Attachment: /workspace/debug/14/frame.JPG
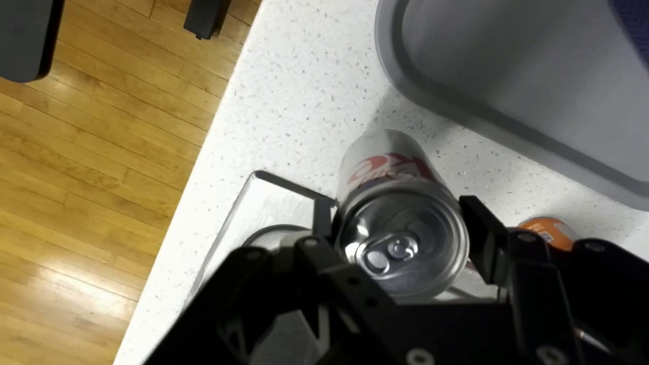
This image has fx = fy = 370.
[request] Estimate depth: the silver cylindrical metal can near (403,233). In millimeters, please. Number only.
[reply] 139
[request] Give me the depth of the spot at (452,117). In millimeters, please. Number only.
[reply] 265
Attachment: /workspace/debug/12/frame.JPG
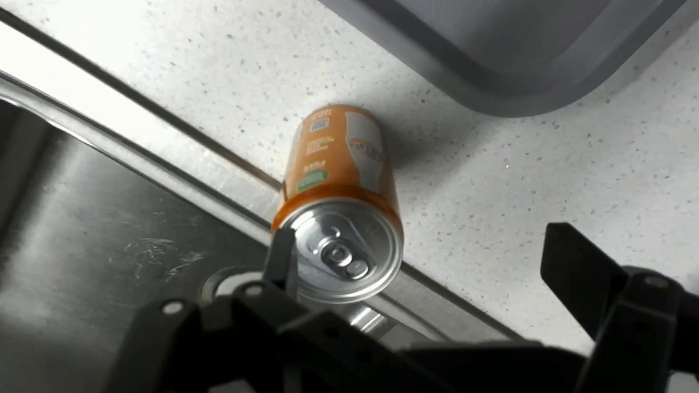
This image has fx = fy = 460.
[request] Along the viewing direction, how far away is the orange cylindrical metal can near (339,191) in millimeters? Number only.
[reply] 179
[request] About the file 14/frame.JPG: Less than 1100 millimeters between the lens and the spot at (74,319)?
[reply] nope
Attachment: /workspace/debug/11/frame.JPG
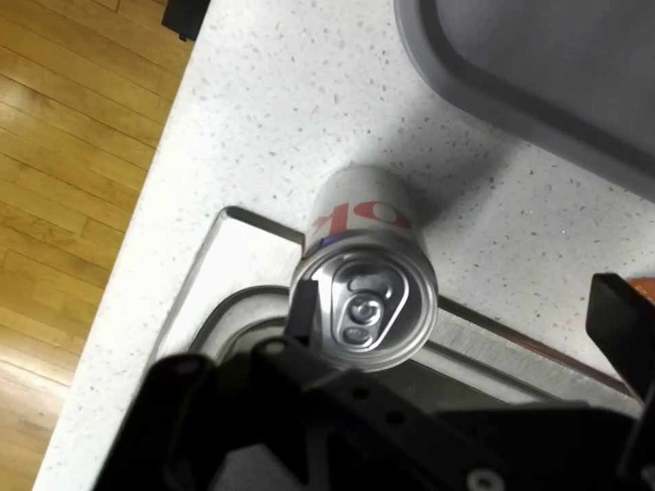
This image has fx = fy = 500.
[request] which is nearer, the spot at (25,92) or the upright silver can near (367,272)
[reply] upright silver can near (367,272)
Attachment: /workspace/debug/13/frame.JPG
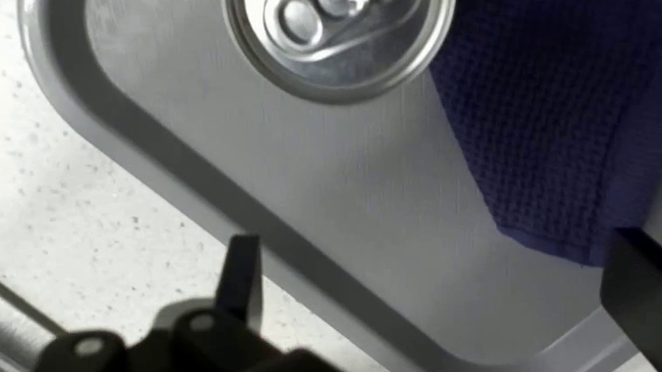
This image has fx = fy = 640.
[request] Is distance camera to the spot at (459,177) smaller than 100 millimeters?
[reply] nope
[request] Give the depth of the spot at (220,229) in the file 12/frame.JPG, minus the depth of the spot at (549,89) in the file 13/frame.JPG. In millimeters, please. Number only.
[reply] 216
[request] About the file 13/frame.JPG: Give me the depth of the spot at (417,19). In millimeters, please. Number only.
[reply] 151
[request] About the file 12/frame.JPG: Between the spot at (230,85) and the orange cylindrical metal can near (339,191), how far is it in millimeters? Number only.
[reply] 118
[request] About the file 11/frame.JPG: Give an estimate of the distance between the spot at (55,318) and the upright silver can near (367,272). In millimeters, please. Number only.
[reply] 1425
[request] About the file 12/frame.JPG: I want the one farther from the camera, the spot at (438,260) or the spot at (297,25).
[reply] spot at (438,260)
